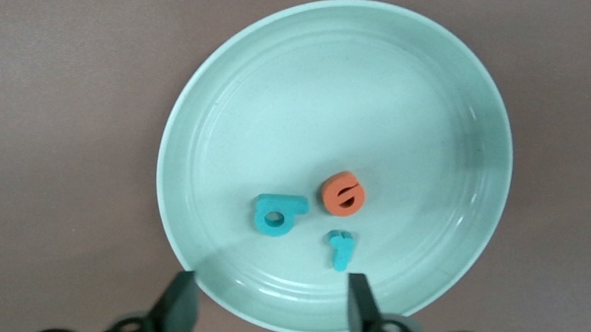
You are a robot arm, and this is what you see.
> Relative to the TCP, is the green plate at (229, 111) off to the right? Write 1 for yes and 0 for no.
0
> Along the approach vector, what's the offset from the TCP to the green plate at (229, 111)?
5.6cm.
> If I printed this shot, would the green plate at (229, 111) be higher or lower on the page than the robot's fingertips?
Higher.
